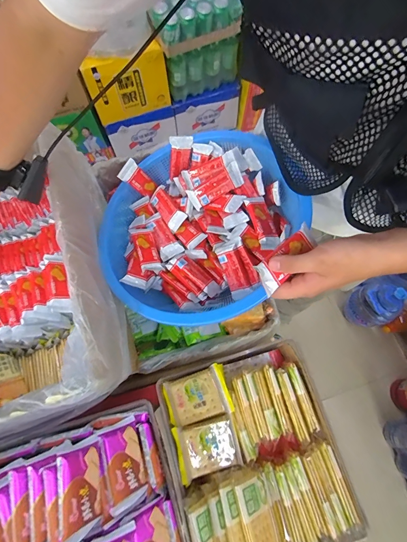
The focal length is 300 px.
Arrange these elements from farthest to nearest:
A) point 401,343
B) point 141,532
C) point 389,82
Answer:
point 401,343 > point 141,532 > point 389,82

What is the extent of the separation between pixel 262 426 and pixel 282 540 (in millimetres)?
147

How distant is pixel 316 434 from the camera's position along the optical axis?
478 millimetres

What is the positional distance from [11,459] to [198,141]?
1.867 feet

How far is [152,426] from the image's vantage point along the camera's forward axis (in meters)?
0.411

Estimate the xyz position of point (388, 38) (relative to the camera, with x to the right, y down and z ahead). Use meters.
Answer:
(0.123, -0.155, 0.202)

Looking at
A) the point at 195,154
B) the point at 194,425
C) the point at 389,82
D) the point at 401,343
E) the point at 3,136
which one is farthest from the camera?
the point at 401,343

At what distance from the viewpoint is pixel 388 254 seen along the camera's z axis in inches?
12.26

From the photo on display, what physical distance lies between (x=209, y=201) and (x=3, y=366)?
0.418 metres

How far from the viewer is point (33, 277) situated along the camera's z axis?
18.65 inches

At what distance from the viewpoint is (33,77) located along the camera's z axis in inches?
13.63

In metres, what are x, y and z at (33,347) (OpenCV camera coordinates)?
(-0.282, 0.127, 0.504)

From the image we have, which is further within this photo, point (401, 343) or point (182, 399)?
point (401, 343)

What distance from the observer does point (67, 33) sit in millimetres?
310

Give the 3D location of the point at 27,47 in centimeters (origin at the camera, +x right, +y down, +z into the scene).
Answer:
(-18.5, -23.5, 31.7)

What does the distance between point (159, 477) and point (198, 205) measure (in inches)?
15.78

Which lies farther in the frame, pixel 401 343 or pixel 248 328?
pixel 401 343

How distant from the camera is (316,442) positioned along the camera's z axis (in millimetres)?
474

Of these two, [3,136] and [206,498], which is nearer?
[3,136]

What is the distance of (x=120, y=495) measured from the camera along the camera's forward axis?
0.356 metres

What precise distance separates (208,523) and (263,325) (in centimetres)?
29.6

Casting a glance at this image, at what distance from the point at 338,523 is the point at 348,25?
583 mm

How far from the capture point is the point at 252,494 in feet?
1.411
